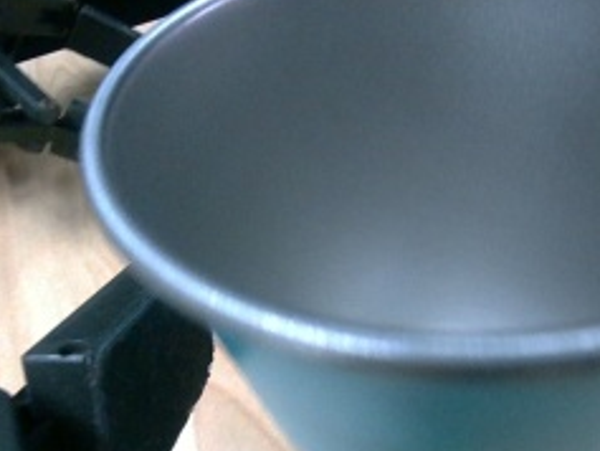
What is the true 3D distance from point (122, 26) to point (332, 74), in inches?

That's roughly 9.4 inches.

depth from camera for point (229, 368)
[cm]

Maybe 17.5 centimetres.

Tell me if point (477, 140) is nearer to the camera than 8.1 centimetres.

No

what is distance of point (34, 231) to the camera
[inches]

The depth is 9.6 inches.

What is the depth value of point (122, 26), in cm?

Approximately 31.0 centimetres.

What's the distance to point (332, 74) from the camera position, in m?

Somewhere near 0.107 metres.

